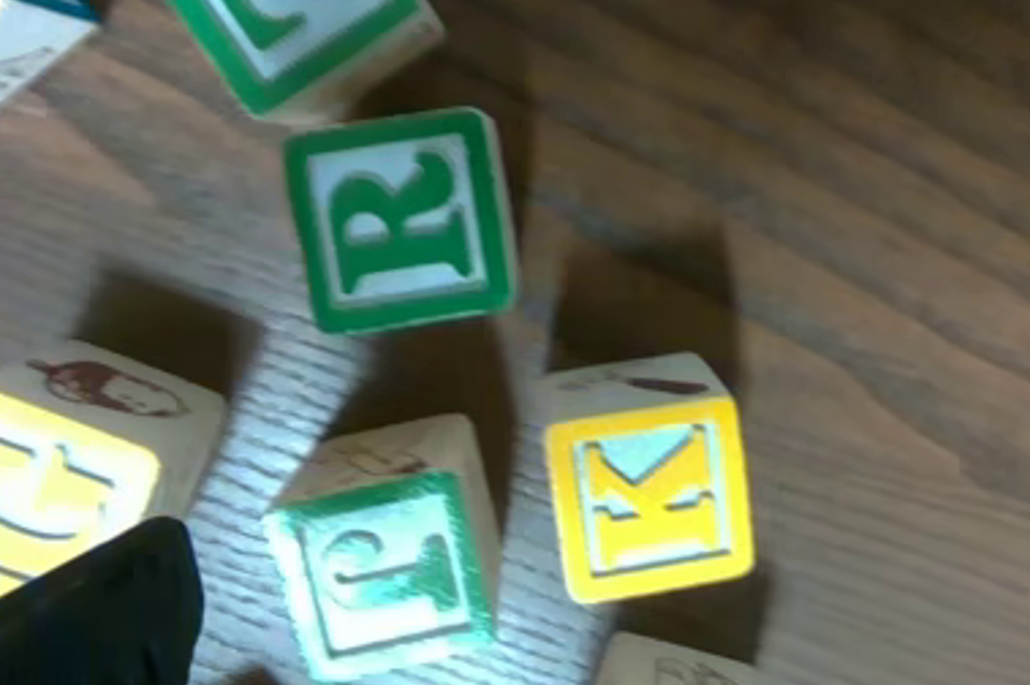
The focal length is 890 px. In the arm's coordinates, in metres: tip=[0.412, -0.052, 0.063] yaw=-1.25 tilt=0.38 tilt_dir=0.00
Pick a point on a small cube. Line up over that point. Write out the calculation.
Small cube: pixel (645, 447)
Going straight down, the gripper lands at: (578, 457)
Error right in the picture ≈ 0.010 m
Error up in the picture ≈ 0.002 m
Picture right, in the arm's axes = (cos(yaw), sin(yaw)) = (cos(-1.25), sin(-1.25)) = (0.315, -0.949)
Picture up, in the arm's axes = (-sin(yaw), cos(yaw)) = (0.949, 0.315)
Move = error right · picture right + error up · picture up = 0.010 · (0.315, -0.949) + 0.002 · (0.949, 0.315) = (0.005, -0.009) m
Goal = tip + move = (0.412, -0.052) + (0.005, -0.009) = (0.417, -0.061) m
Length of the move = √(0.005² + (-0.009)²) = 0.010 m
Lined up to begin with (within 0.02 m)? 0.010 < 0.02, so yes
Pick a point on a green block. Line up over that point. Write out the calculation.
Green block: pixel (398, 183)
Going straight down, the gripper lands at: (578, 457)
Error right in the picture ≈ -0.026 m
Error up in the picture ≈ 0.041 m
Picture right, in the arm's axes = (cos(yaw), sin(yaw)) = (cos(-1.25), sin(-1.25)) = (0.315, -0.949)
Picture up, in the arm's axes = (-sin(yaw), cos(yaw)) = (0.949, 0.315)
Move = error right · picture right + error up · picture up = -0.026 · (0.315, -0.949) + 0.041 · (0.949, 0.315) = (0.031, 0.038) m
Goal = tip + move = (0.412, -0.052) + (0.031, 0.038) = (0.443, -0.014) m
Length of the move = √(0.031² + 0.038²) = 0.049 m
Lined up to begin with (within 0.02 m)? 0.049 ≥ 0.02, so no
